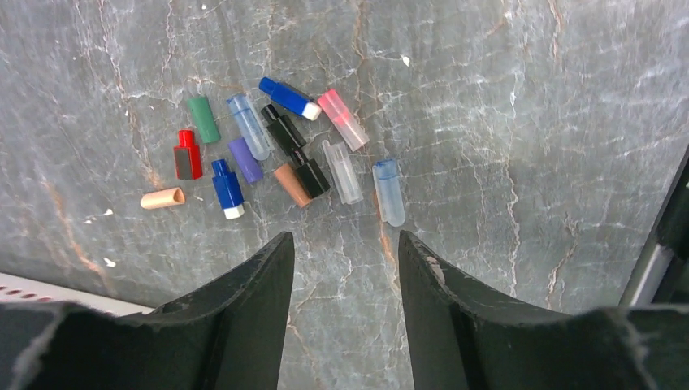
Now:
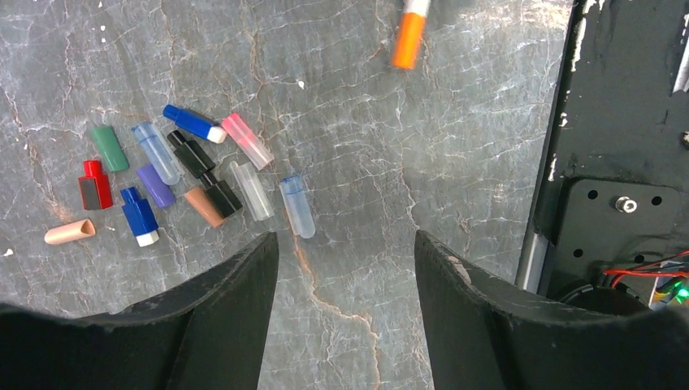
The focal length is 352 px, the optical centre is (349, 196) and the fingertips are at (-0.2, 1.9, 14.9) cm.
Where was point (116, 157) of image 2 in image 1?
[209, 128]
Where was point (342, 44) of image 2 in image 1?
[457, 17]
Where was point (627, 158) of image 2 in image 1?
out of view
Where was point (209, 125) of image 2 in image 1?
[305, 101]
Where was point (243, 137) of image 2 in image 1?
[339, 116]
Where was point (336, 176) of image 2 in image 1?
[434, 163]
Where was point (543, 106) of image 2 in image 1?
out of view
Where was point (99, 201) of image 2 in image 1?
[191, 172]
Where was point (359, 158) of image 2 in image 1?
[461, 146]
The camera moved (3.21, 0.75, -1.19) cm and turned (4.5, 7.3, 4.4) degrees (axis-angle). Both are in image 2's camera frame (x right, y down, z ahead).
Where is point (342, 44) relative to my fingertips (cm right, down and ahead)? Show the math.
Same point in image 1: (457, 17)
Lens distortion: small
Corrected for the turn = (457, 17) rotated by (-4.5, -7.3, -4.4) degrees = (395, 49)
Disparity in x = 395 - 342 = 53 px
Pixels from centre = 395 - 349 = 46 px
Depth = (focal length × move right - pixels from centre × move ahead) / disparity = (352 × 3.21 - 46 × (-1.19)) / 53 = (1129.92 - (-54.74)) / 53 = 1184.66 / 53 = 22.4 cm
Right of the camera = (x - centre x) × depth / focal length = (342 - 349) × 22.4 / 352 = -0.4 cm
Down from the camera = (y - centre y) × depth / focal length = (44 - 196) × 22.4 / 352 = -9.7 cm
Offset = (right, down, depth) - fingertips = (-0.4, -9.7, 22.4) - (-0.2, 1.9, 14.9) = (-0.2, -11.6, 7.5) cm
Between the fingers? no
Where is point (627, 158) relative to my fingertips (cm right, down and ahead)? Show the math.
Same point in image 1: out of view, so can't triangulate
Depth ≈ 22.3 cm
Right of the camera ≈ 17.8 cm
Down from the camera ≈ -2.4 cm
Offset = (right, down, depth) - fingertips = (17.8, -2.4, 22.3) - (-0.2, 1.9, 14.9) = (18.0, -4.3, 7.4) cm
Between the fingers? no
